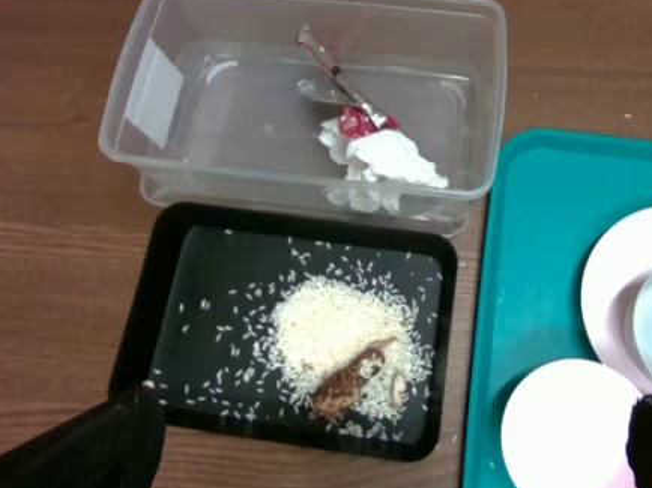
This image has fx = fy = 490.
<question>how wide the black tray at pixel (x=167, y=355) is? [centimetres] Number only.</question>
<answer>19.1</answer>
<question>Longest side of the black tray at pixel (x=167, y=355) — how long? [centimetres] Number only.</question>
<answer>26.9</answer>
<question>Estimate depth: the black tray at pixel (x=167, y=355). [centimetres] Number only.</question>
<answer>43.2</answer>
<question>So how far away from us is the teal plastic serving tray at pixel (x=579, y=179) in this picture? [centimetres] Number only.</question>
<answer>47.4</answer>
